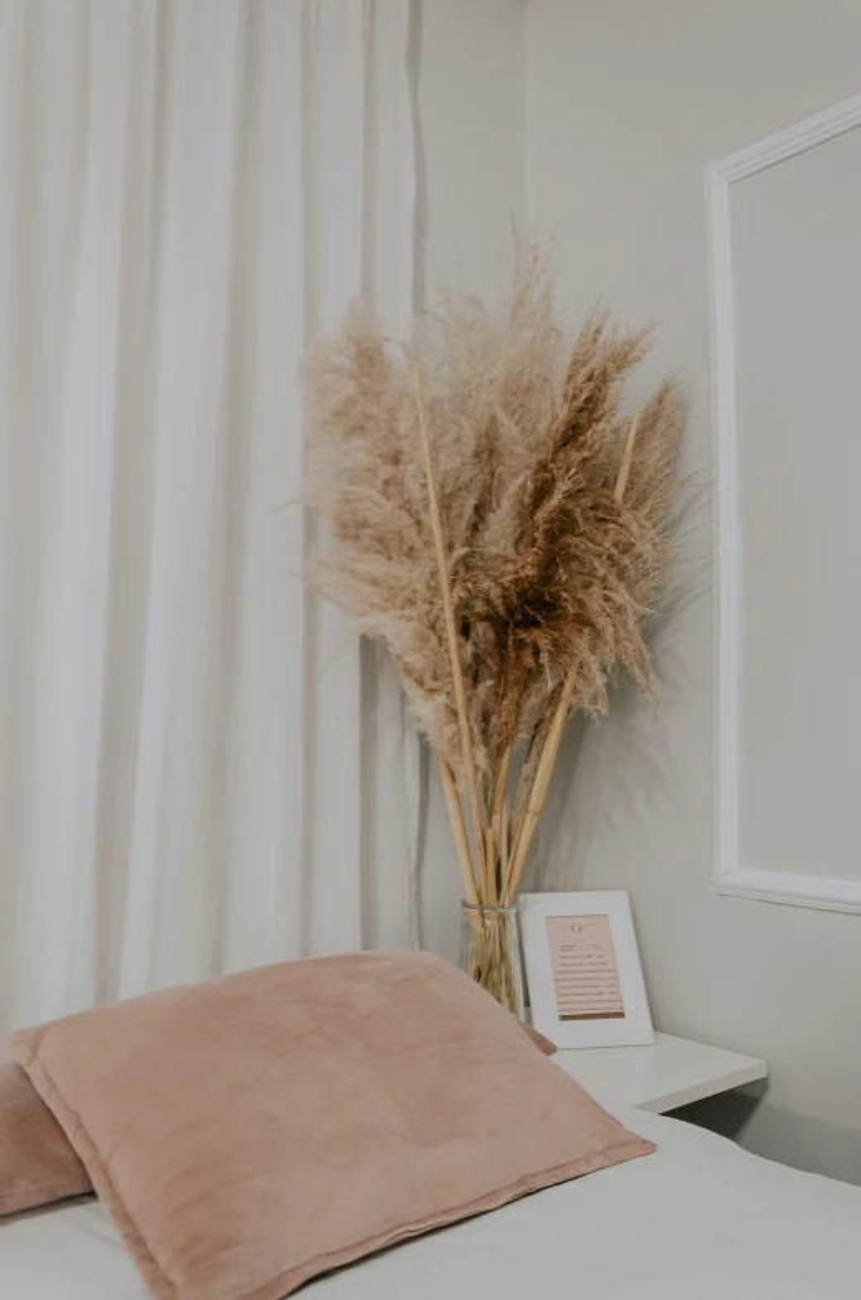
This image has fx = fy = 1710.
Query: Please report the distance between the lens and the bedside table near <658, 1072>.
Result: Maybe 2.01m.
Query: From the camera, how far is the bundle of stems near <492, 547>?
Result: That's 2.13m.
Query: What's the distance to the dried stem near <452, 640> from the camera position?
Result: Approximately 2.10m.
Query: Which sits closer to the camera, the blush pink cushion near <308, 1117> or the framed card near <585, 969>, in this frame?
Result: The blush pink cushion, I think.
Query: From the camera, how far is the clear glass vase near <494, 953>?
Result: Estimated at 2.10m.
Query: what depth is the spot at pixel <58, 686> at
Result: It's about 1.92m away.
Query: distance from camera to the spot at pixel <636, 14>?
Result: Depth: 2.33m.
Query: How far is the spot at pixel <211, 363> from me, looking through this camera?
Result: Looks like 2.05m.
